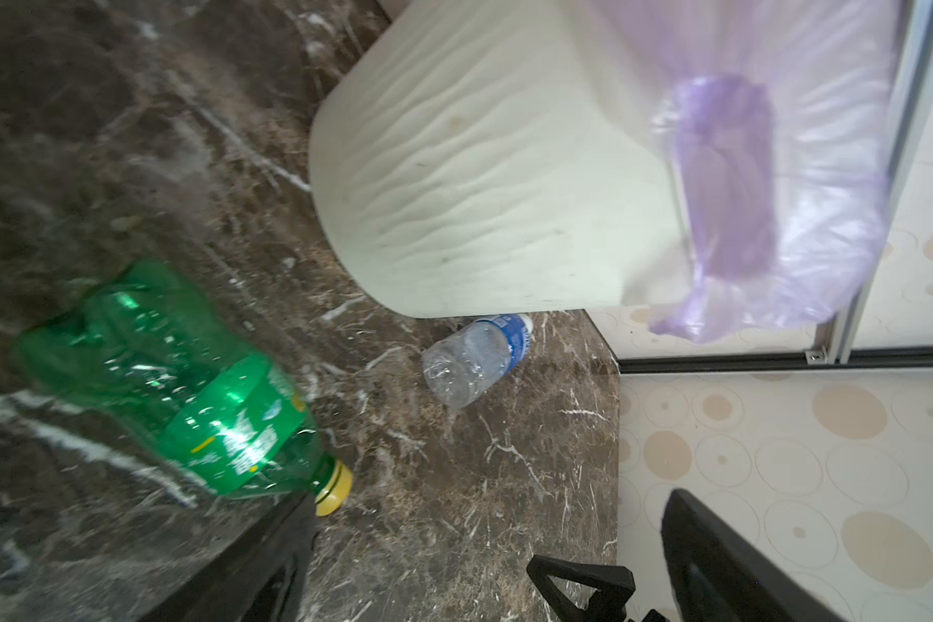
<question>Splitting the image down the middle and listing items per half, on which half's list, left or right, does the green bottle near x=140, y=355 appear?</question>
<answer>Left</answer>
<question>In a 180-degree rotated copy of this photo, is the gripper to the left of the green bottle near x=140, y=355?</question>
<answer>Yes</answer>
